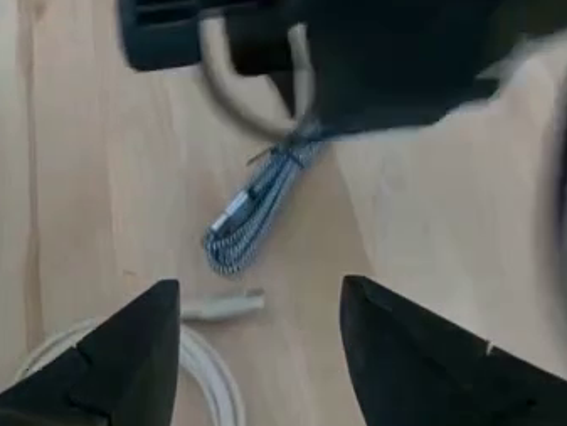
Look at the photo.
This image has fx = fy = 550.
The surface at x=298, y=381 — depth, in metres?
About 0.28 m from the camera.
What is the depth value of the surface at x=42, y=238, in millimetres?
It's 313 mm away.
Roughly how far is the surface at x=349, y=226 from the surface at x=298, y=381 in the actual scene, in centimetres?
Just about 9 cm.
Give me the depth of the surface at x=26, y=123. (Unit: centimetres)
35 cm, roughly.
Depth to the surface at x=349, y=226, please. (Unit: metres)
It's 0.32 m away.
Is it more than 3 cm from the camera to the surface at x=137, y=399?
yep
